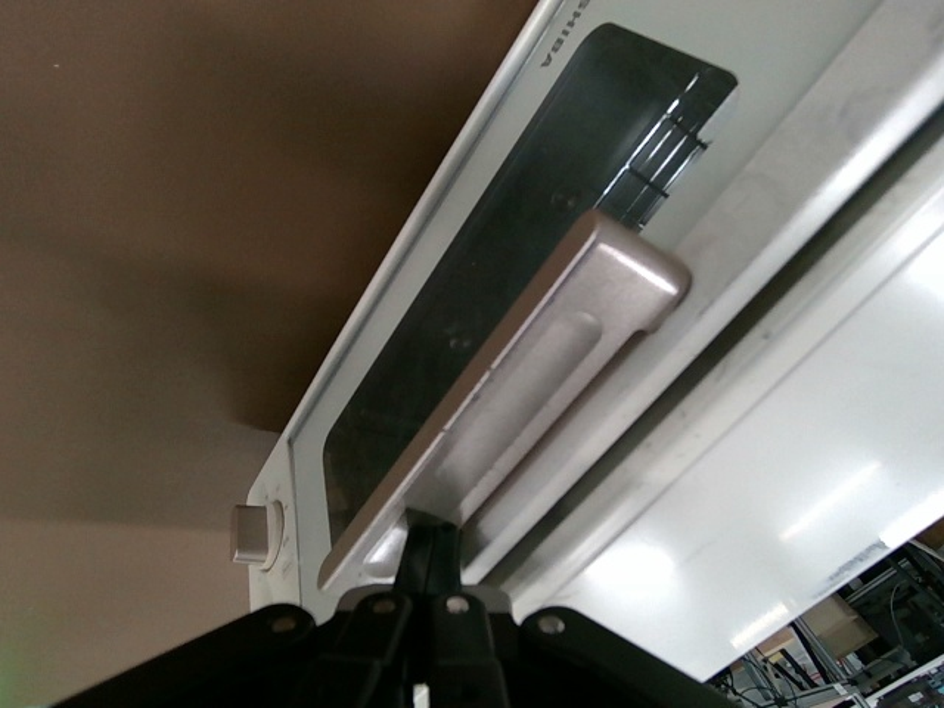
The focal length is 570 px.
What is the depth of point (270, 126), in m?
0.250
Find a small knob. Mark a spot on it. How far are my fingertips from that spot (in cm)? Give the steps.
Where the fingertips would meet: at (443, 550), depth ≈ 15.5 cm
Small knob: at (257, 527), depth ≈ 30.5 cm
Forward = object depth - fingertip depth = 30.5 - 15.5 = 15.0 cm
Right of the fingertips ≈ -11.0 cm
Down from the fingertips ≈ 4.0 cm
Distance = √(forward² + right² + down²) = √(15.0² + (-11.0)² + 4.0²) = 19.0 cm
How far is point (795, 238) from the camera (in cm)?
11.7
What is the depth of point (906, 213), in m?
0.106
